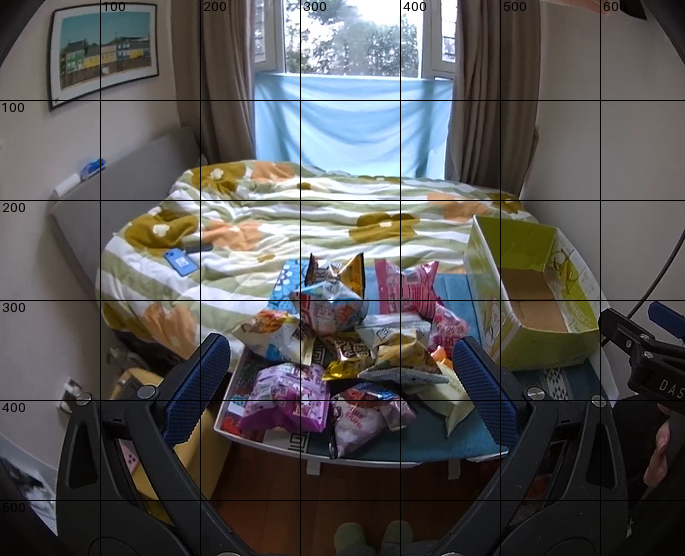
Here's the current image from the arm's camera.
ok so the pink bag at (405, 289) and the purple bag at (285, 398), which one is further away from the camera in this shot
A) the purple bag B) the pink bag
B)
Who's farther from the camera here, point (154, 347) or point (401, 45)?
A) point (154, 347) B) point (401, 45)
B)
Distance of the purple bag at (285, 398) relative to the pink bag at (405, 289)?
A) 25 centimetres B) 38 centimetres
A)
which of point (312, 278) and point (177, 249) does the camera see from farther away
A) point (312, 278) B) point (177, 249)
B)
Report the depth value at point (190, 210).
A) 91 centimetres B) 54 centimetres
A)
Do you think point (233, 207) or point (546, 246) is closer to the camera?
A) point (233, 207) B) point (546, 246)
B)
